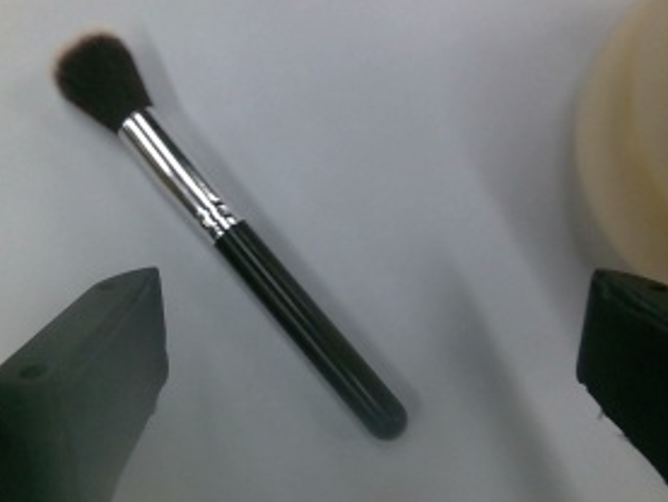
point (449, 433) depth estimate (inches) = 5.9
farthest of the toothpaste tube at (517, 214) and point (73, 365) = Not in view.
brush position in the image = (230, 232)
